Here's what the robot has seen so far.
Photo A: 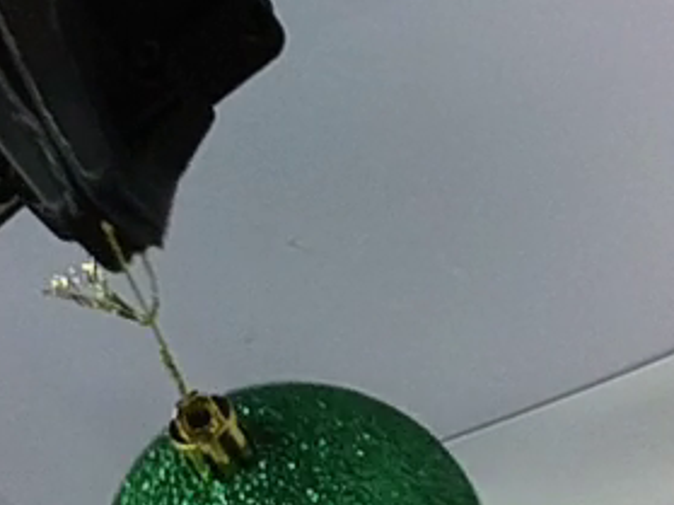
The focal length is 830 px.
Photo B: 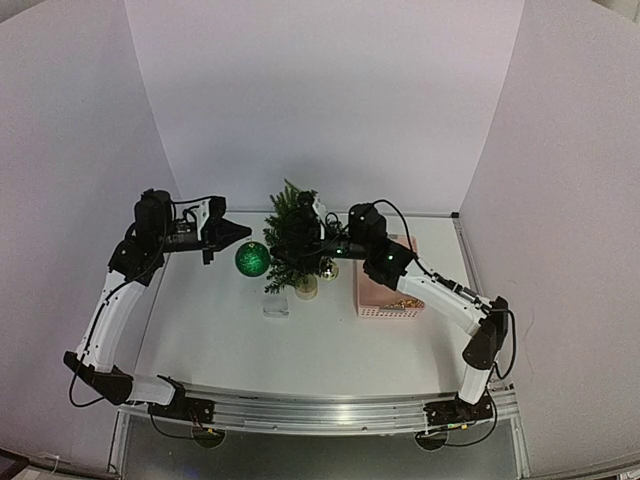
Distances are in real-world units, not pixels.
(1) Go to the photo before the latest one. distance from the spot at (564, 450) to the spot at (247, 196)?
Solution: About 32.5cm.
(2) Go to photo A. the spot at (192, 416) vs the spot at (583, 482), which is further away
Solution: The spot at (583, 482).
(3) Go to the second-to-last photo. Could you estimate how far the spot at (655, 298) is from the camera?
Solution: About 66.0cm.
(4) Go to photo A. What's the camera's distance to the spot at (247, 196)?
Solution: About 59.0cm.
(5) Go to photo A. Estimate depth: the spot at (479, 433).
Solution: About 70.3cm.
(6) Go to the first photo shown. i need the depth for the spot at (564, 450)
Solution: About 64.9cm.
